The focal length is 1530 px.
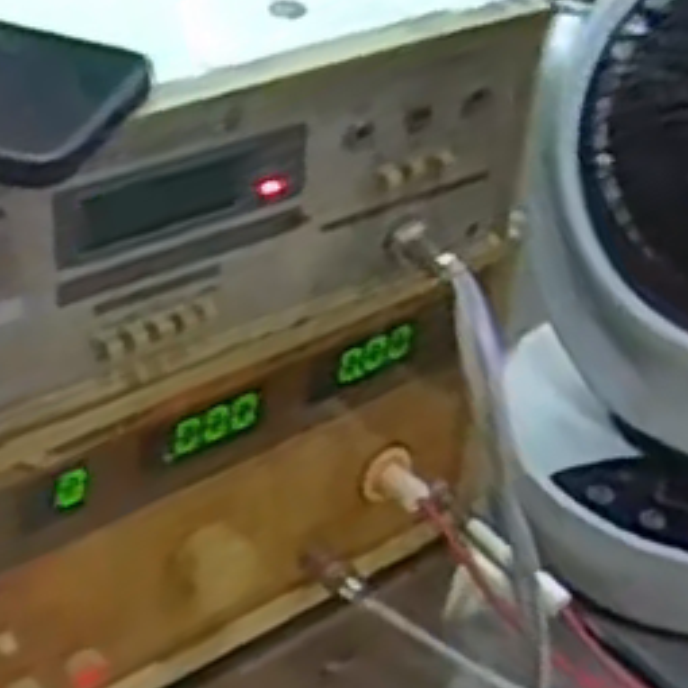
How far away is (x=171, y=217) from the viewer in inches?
20.06

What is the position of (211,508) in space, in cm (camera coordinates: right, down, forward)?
(-5.5, 6.8, 62.8)

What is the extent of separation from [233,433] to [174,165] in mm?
147

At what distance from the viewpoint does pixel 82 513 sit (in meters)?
0.574

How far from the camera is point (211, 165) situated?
510mm

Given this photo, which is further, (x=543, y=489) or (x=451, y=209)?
(x=543, y=489)

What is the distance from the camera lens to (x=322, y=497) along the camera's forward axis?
2.309ft

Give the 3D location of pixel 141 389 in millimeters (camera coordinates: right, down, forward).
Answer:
(-73, 17, 549)

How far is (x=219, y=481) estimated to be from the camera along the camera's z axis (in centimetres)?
62.9

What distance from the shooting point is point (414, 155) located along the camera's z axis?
56.2 centimetres

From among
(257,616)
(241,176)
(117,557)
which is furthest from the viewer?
(257,616)

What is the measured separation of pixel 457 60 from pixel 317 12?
0.053m

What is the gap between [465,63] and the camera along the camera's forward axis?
550 mm

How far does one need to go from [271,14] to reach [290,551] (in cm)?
25.5

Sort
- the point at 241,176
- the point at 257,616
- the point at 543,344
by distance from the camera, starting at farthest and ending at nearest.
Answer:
1. the point at 543,344
2. the point at 257,616
3. the point at 241,176

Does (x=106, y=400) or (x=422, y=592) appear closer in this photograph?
(x=106, y=400)

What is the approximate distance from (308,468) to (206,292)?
17.0 centimetres

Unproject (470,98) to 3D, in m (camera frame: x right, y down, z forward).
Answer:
(0.046, -0.090, 0.565)

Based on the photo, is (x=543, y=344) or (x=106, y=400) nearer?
(x=106, y=400)

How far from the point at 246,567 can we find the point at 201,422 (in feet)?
0.292

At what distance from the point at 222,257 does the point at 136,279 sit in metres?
0.038

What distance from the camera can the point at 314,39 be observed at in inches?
20.68

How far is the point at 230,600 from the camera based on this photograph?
0.653m
